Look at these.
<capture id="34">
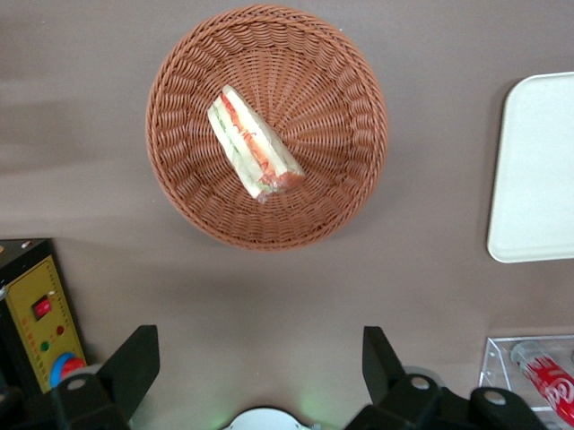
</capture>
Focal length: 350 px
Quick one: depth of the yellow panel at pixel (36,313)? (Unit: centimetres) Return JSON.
{"answer_cm": 49.3}

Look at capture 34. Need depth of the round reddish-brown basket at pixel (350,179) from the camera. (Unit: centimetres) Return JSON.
{"answer_cm": 46.5}

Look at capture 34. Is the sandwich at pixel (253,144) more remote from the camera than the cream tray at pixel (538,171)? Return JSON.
{"answer": false}

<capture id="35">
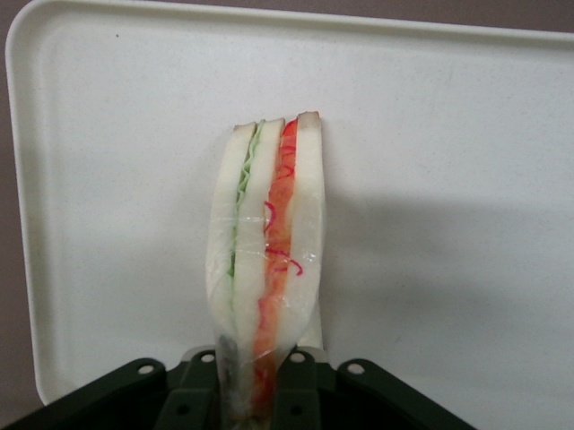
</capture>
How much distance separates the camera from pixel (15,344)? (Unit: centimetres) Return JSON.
{"answer_cm": 23.9}

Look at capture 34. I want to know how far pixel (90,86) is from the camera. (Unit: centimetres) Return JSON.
{"answer_cm": 45.2}

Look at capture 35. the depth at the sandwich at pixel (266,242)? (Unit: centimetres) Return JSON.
{"answer_cm": 12.8}

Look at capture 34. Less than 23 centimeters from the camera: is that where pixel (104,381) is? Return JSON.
{"answer": true}

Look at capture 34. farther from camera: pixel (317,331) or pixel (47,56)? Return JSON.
{"answer": "pixel (317,331)"}

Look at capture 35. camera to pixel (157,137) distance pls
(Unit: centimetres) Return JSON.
{"answer_cm": 19.5}

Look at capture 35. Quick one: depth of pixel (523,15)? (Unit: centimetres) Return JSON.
{"answer_cm": 16.6}

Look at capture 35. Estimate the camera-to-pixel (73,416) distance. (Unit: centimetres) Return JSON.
{"answer_cm": 9.0}

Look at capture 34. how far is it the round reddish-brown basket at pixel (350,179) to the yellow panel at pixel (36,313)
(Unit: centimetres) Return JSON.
{"answer_cm": 48.1}

